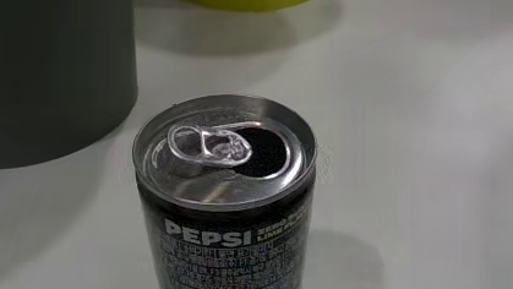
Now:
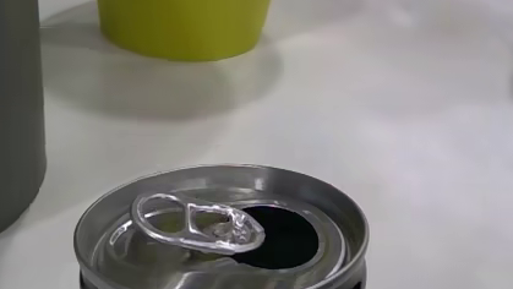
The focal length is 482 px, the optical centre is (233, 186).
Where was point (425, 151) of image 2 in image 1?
[474, 68]
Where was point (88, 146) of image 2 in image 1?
[171, 76]
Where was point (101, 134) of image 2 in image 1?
[181, 68]
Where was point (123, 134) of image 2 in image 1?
[199, 67]
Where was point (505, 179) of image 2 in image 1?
out of view
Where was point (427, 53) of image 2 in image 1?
out of view
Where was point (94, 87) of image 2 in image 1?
[175, 35]
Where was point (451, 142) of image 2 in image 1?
[501, 61]
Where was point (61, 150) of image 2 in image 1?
[150, 80]
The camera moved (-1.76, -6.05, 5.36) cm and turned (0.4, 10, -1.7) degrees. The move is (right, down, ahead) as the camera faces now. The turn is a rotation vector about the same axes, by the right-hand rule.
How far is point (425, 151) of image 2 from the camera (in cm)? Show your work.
Same point in image 1: (474, 68)
Lens distortion: small
Corrected for the turn = (474, 68) rotated by (-0.4, -10, 1.7) degrees = (379, 85)
Disparity in y = 85 - 151 = -66 px
Pixels from centre = 85 - 186 = -101 px
Depth = (focal length * move down - pixels from centre * move ahead) / disparity = (482 * (-6.05) - (-101) * 5.36) / (-66) = (-2916.1 - (-541.36)) / (-66) = -2374.74 / (-66) = 36.0 cm
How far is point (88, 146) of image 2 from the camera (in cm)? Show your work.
Same point in image 1: (171, 76)
Lens distortion: small
Corrected for the turn = (171, 76) rotated by (-0.4, -10, 1.7) degrees = (86, 72)
Disparity in y = 72 - 146 = -74 px
Pixels from centre = 72 - 186 = -114 px
Depth = (focal length * move down - pixels from centre * move ahead) / disparity = (482 * (-6.05) - (-114) * 5.36) / (-74) = (-2916.1 - (-611.04)) / (-74) = -2305.06 / (-74) = 31.1 cm
